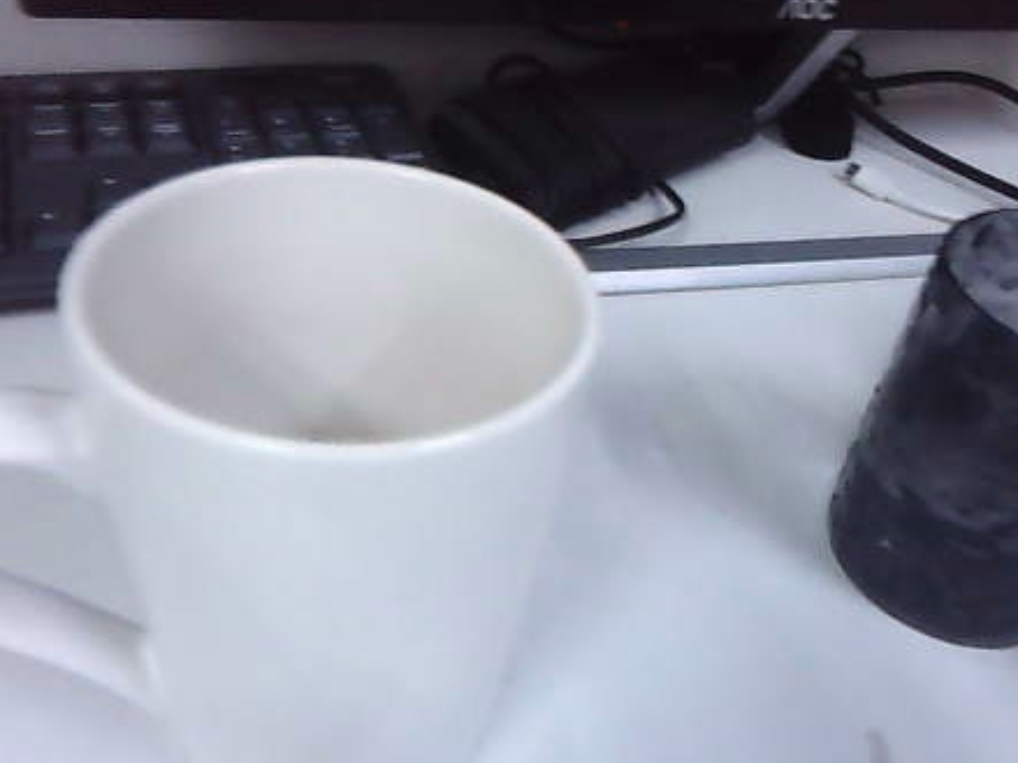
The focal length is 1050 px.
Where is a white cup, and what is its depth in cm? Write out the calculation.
Pixel: (330, 353)
Endpoints: (118, 693), (453, 180)
Size in pixels = sqrt((453 - 118)^2 + (693 - 180)^2) = 613 px
True size: about 12.2 cm
Distance from the camera = focal length * true size / size in pixels = 1050 * 12.2 / 613 = 20.9 cm
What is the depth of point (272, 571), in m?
0.158
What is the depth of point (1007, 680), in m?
0.290
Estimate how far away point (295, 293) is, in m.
0.192
